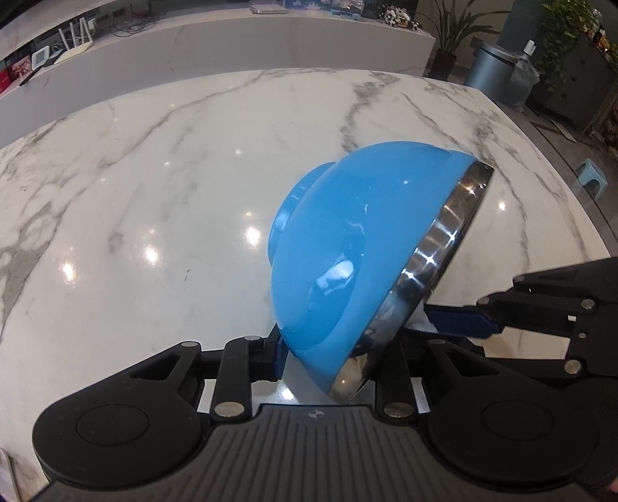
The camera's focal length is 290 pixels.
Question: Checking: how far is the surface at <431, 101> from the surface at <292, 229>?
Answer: 16.3 inches

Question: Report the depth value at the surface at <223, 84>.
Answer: 12.8 inches

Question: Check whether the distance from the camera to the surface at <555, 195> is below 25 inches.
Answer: yes

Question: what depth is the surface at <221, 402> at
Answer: 2.4 inches

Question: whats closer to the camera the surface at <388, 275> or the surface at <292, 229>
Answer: the surface at <388, 275>

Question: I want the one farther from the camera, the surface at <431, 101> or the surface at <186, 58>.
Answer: the surface at <186, 58>

